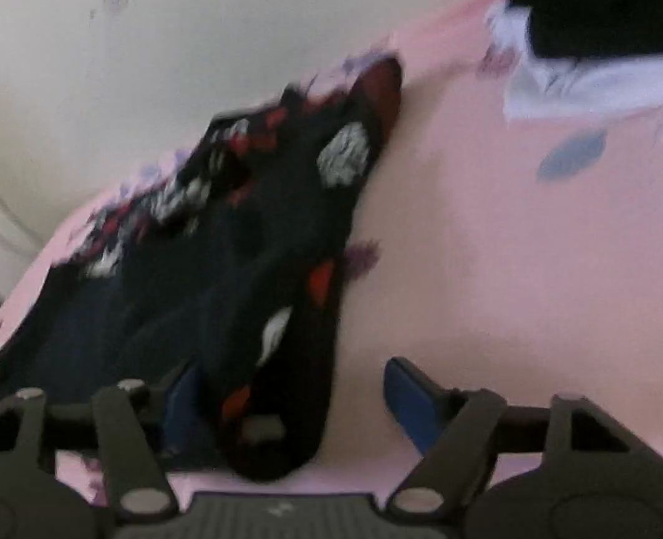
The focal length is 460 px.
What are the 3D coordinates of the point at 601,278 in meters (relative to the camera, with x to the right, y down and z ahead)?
(0.103, 0.004, 0.155)

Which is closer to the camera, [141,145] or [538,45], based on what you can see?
[538,45]

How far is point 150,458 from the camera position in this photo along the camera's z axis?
6.5cm

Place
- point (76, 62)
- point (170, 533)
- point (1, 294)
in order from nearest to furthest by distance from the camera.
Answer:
point (170, 533) < point (76, 62) < point (1, 294)

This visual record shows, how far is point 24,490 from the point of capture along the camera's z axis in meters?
0.049

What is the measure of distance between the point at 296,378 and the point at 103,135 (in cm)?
63.0

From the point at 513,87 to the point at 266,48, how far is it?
33.9cm

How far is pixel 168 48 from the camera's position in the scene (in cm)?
51.5

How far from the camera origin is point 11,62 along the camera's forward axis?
1.805ft

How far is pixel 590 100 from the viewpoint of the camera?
217mm

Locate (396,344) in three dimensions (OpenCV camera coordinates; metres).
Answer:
(0.027, 0.031, 0.190)

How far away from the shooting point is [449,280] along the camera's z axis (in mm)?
199

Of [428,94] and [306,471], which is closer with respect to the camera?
[306,471]

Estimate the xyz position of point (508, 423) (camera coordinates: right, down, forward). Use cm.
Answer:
(3.6, 3.1, 8.5)

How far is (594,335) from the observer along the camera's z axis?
0.143 metres

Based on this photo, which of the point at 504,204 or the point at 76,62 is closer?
the point at 504,204

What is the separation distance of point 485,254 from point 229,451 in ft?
0.434

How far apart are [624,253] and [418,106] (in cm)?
21.9

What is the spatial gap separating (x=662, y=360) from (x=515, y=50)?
25.5 centimetres

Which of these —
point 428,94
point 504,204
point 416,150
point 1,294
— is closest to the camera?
point 504,204

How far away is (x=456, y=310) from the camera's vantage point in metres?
0.185

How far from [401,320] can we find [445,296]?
0.021 meters

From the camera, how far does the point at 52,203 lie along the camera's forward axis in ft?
2.548
